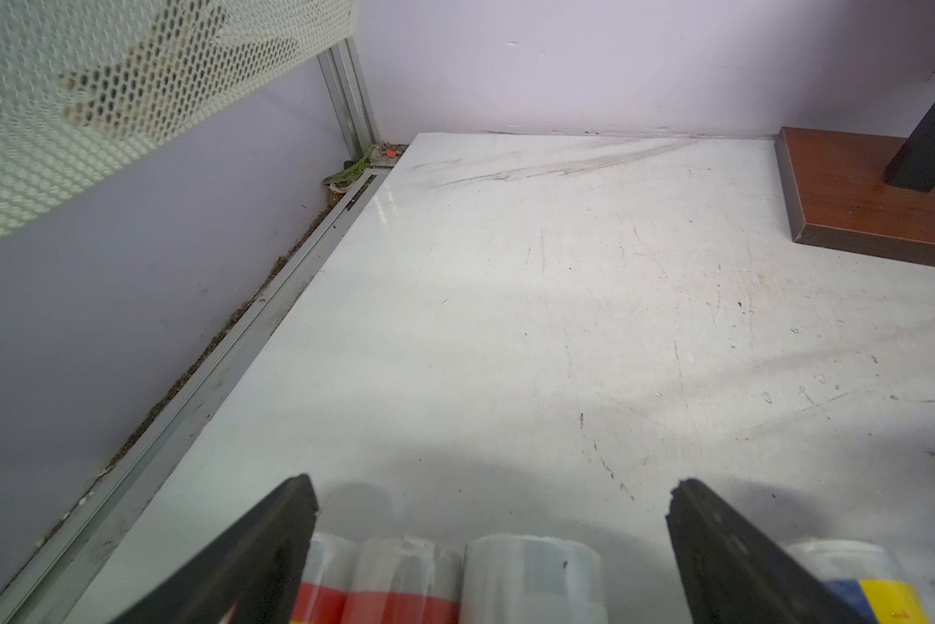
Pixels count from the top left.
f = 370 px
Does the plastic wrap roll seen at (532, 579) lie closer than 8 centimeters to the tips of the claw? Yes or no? yes
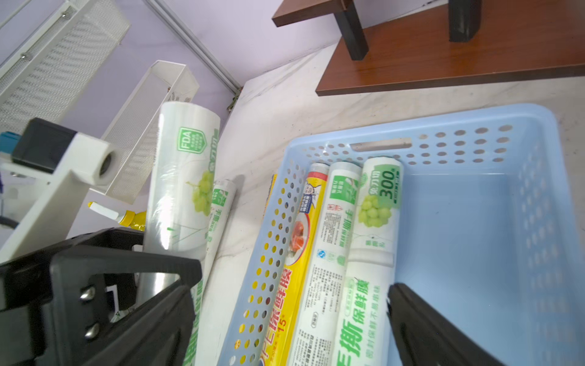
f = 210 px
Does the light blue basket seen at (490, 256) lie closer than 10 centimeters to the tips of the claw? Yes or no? no
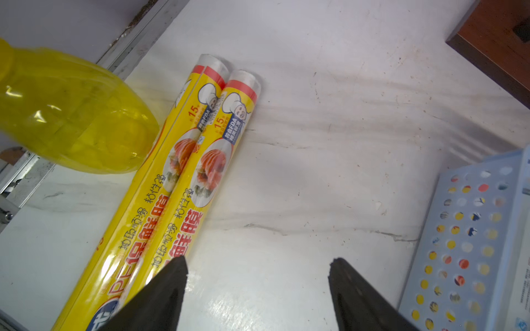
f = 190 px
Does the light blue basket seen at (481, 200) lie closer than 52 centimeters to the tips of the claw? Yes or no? yes
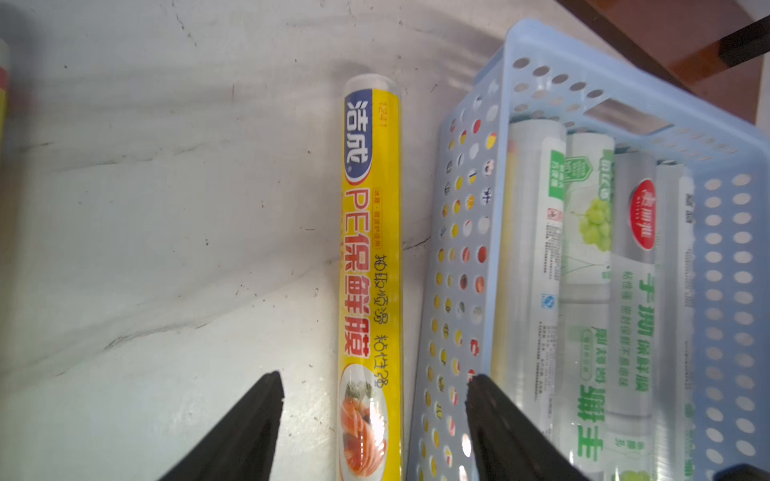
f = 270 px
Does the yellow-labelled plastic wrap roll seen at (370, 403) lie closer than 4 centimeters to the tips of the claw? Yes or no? no
